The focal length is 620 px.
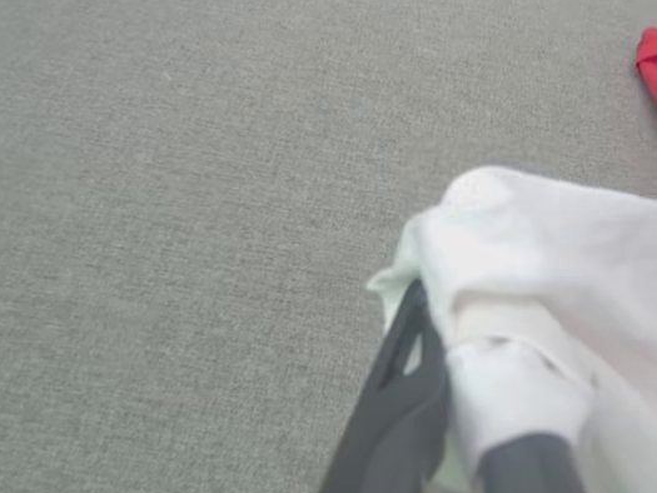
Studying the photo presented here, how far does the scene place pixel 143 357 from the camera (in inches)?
8.20

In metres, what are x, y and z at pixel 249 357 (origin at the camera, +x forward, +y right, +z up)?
(0.207, -0.024, -0.035)

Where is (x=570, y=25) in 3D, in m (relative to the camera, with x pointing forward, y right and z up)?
(0.352, 0.144, 0.136)

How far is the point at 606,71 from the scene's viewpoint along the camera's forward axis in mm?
313

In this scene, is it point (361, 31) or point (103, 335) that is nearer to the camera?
point (103, 335)

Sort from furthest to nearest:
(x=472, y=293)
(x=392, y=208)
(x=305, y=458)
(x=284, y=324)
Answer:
(x=392, y=208)
(x=284, y=324)
(x=305, y=458)
(x=472, y=293)

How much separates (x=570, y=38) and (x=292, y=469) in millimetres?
285

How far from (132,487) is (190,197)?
4.19 inches

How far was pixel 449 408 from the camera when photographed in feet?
0.258

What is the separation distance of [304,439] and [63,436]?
0.067 metres

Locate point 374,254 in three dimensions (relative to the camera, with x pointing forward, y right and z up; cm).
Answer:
(23.0, 1.7, -0.3)

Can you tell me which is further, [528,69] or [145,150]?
[528,69]

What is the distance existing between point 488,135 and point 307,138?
8.0 centimetres

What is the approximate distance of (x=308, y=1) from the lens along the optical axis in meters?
0.353

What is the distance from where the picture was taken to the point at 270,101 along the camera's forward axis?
0.287 meters

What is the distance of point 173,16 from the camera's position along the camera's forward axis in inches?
13.20

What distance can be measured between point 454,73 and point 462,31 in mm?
46

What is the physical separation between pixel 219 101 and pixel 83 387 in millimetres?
137

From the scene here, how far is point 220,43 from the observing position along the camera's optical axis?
319mm

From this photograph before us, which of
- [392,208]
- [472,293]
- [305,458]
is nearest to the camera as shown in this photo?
[472,293]

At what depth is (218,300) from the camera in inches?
8.66

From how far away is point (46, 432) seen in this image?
195mm

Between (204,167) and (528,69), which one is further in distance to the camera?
(528,69)
